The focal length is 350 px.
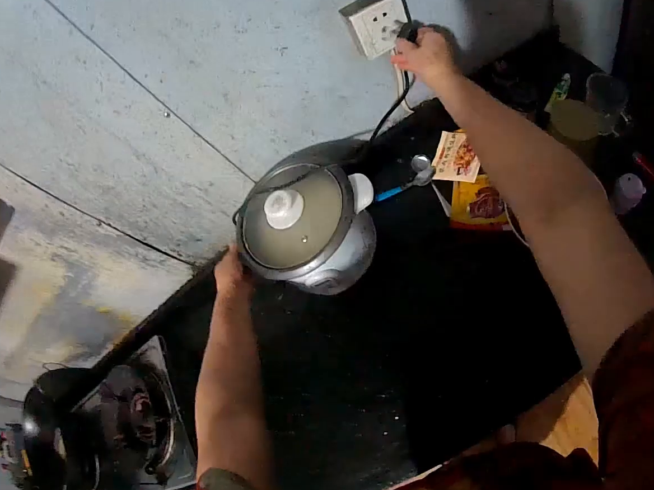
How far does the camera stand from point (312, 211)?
495 millimetres

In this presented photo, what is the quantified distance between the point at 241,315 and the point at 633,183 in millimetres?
638

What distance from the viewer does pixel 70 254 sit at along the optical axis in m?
0.513

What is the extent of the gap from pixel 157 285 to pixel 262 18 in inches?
23.35

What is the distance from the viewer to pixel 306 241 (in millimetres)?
484

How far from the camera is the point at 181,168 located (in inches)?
20.49

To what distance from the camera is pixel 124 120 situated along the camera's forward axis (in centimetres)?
40.3

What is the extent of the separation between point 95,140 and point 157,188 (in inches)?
5.77

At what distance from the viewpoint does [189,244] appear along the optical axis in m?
0.662

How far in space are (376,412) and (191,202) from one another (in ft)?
1.586

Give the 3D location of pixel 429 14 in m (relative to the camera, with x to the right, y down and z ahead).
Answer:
(0.166, -0.383, 0.461)

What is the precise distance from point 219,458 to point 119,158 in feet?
1.408

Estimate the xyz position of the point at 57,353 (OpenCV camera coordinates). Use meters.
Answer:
(-0.718, 0.292, 0.673)

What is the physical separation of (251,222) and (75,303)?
472mm

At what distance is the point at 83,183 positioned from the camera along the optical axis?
17.05 inches

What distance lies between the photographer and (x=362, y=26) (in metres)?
0.411

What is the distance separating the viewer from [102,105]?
1.200 feet

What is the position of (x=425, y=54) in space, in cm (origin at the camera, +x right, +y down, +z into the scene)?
(11.4, -22.4, 34.8)
